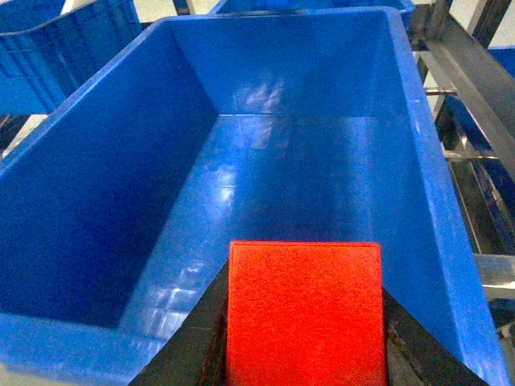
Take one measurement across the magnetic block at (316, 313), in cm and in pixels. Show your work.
Actual span ≈ 3.4 cm
Edges: (227, 313), (383, 313)
Span in pixels = 383 − 227 = 156 px
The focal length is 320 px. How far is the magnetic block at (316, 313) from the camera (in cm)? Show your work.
Depth = focal length × actual span ÷ span in pixels = 320 × 3.4 ÷ 156 = 7.0 cm
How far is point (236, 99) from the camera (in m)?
0.578
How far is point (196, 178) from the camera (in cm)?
49.0
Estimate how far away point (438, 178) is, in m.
0.210
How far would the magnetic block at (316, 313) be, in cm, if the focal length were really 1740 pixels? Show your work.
Depth = focal length × actual span ÷ span in pixels = 1740 × 3.4 ÷ 156 = 37.9 cm
